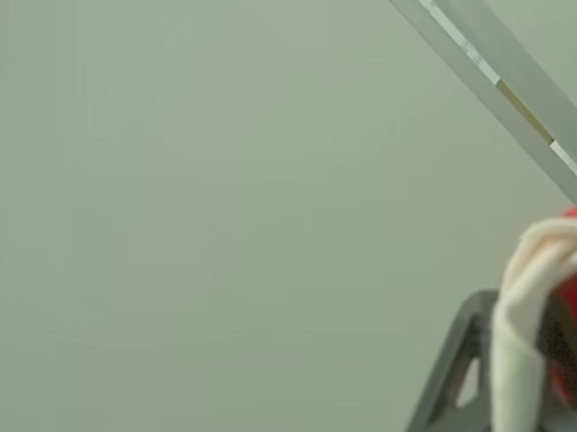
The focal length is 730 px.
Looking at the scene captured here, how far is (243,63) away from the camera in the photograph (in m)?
0.64

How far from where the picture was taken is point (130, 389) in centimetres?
53.5

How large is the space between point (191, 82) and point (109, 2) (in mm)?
88

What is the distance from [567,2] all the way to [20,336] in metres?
0.60

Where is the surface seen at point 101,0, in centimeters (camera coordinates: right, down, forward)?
(-13.9, -16.9, 63.9)

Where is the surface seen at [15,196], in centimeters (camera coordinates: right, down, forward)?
(-18.3, -1.2, 57.0)

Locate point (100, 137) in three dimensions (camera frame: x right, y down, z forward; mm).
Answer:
(-133, -58, 597)

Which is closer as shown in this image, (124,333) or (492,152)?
(124,333)

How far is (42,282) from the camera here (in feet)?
1.81

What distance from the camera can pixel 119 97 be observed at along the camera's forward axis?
0.61 meters

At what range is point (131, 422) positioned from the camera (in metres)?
0.53

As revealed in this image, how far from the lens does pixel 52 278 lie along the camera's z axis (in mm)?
553

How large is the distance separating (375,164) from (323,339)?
161 mm

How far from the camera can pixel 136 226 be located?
1.892 feet

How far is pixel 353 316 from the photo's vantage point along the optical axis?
58.3cm

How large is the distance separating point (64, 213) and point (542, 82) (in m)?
0.44

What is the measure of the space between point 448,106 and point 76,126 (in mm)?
307

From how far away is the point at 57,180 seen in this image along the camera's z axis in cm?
58.0

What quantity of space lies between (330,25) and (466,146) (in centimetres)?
16.1
